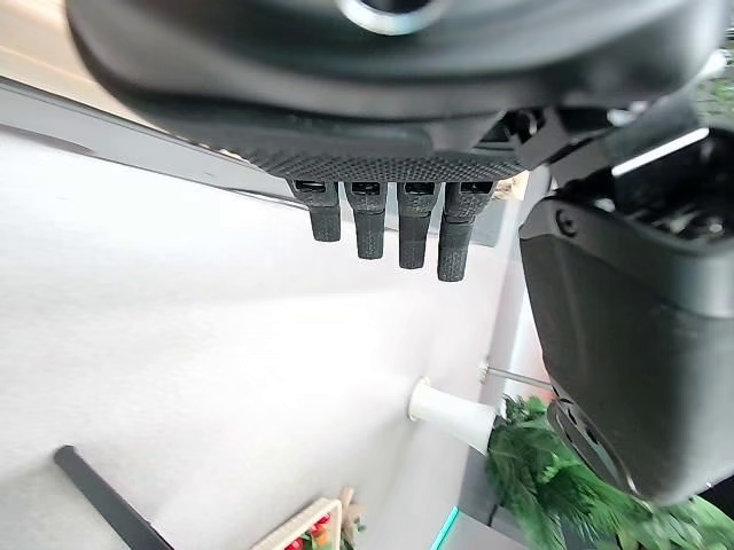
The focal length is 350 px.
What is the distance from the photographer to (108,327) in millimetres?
625

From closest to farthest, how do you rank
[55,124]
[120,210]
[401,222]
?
1. [401,222]
2. [55,124]
3. [120,210]

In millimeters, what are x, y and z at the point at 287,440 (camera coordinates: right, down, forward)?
(-306, 485, 1102)

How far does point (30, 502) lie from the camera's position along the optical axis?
0.556 meters

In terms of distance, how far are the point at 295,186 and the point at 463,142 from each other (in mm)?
69

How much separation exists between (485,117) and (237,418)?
1.022m

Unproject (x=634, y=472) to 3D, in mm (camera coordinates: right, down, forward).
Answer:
(54, 40, 75)

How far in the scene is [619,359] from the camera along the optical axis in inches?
2.60

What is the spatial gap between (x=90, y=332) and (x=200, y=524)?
0.587 m

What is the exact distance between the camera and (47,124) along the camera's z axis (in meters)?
0.242

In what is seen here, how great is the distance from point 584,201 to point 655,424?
4.4 centimetres

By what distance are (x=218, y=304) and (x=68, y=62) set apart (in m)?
0.713

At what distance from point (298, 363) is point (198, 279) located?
43.1cm

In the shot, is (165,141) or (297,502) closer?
(165,141)

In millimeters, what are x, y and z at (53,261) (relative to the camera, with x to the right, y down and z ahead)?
(-518, -40, 545)

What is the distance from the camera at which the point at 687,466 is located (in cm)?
6.5

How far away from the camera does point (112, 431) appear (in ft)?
2.159

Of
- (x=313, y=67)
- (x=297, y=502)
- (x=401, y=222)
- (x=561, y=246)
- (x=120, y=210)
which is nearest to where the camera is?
(x=313, y=67)

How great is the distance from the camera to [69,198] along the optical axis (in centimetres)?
55.0

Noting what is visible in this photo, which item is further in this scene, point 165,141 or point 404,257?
point 165,141

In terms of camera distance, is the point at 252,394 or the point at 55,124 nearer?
the point at 55,124

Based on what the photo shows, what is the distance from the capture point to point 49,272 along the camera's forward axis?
1.781 ft

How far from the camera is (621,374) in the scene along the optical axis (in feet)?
0.221
